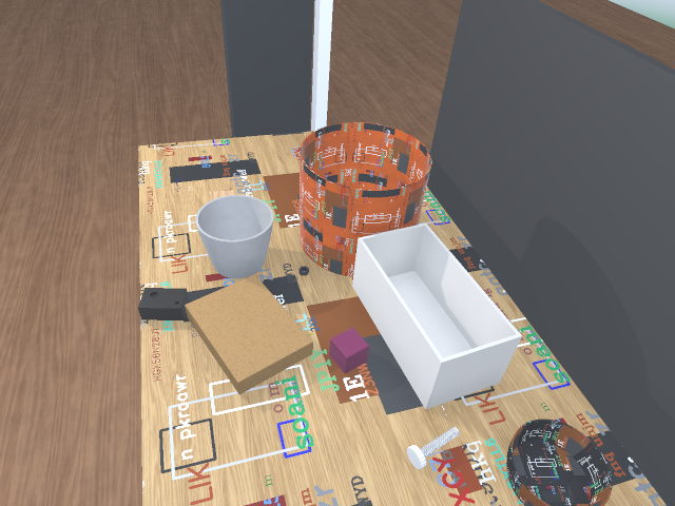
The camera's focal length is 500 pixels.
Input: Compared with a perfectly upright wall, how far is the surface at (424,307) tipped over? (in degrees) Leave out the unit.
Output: 90
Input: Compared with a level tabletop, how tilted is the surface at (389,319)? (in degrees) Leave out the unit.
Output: 90
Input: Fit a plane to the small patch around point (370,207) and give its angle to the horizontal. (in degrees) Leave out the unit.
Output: 90
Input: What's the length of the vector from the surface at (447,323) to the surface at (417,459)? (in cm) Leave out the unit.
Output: 25.2
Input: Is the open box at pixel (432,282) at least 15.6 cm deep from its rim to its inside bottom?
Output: No.
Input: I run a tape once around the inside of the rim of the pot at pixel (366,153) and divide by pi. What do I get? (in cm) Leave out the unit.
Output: 21.9
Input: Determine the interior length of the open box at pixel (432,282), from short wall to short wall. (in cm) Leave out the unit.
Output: 24.5
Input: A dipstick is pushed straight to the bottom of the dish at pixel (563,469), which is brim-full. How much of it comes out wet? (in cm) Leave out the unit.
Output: 4.0
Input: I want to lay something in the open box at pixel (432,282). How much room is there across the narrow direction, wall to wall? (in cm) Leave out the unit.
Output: 11.5
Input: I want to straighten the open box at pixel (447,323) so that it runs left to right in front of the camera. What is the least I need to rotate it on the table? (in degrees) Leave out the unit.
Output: 68
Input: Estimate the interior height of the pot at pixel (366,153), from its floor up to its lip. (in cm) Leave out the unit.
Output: 18.6
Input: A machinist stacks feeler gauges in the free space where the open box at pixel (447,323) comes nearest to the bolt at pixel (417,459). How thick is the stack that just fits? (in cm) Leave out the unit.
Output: 4.3
